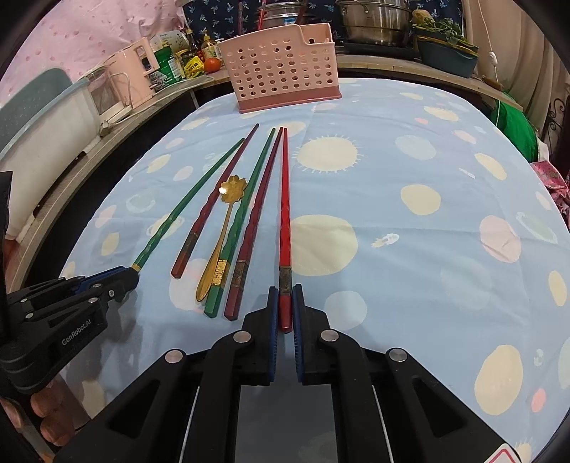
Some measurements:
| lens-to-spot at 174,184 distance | 9 inches |
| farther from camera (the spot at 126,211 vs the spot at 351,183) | the spot at 126,211 |
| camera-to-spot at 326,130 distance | 9 inches |
